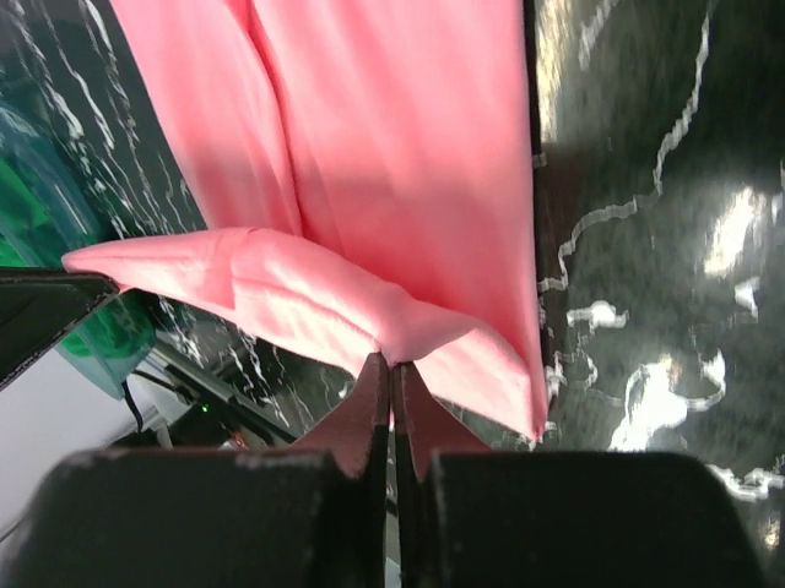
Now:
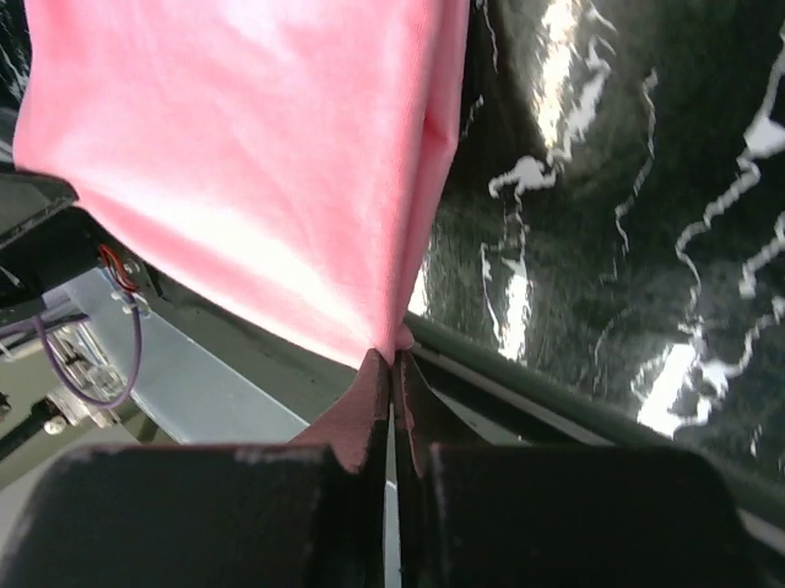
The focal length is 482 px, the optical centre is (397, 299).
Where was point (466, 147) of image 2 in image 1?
hidden
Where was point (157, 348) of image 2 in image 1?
hidden
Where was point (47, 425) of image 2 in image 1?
hidden
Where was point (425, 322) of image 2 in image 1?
hidden
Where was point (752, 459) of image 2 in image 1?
out of view
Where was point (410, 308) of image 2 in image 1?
hidden
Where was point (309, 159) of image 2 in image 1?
hidden
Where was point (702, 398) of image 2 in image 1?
out of view
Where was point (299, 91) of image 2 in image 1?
hidden
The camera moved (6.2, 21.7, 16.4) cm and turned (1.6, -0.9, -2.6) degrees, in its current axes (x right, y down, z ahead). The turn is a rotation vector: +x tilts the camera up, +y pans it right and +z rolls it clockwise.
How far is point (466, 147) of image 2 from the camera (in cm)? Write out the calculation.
Match in image 1: hidden, so can't triangulate
Depth ≈ 15.2 cm
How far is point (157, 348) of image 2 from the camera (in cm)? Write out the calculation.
Match in image 1: hidden, so can't triangulate
Depth ≈ 54.5 cm
